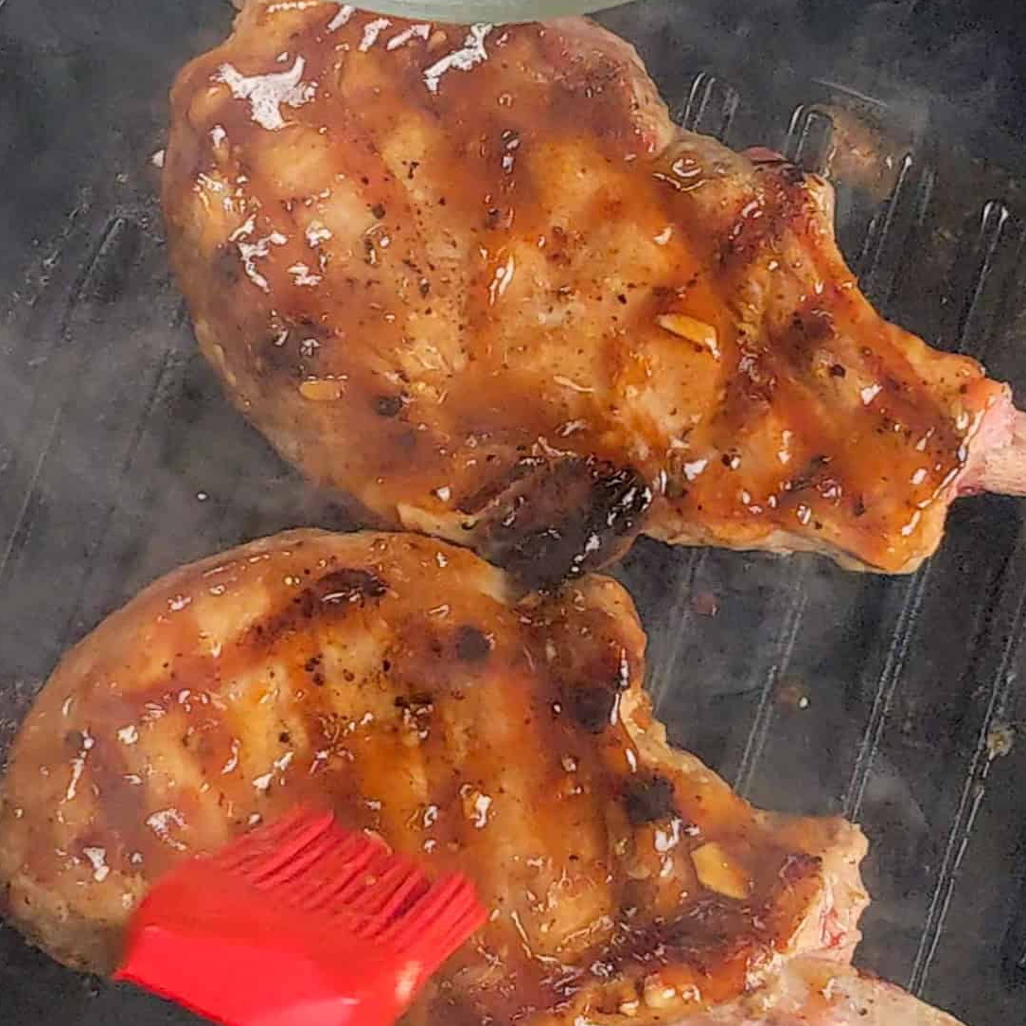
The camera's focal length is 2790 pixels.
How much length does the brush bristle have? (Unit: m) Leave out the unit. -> 0.043
